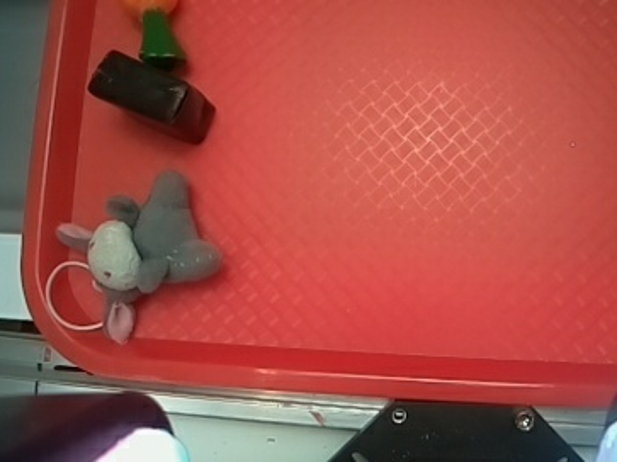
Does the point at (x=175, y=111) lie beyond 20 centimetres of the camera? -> yes
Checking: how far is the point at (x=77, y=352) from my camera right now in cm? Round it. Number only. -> 29
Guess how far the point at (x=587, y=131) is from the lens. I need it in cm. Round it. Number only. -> 27
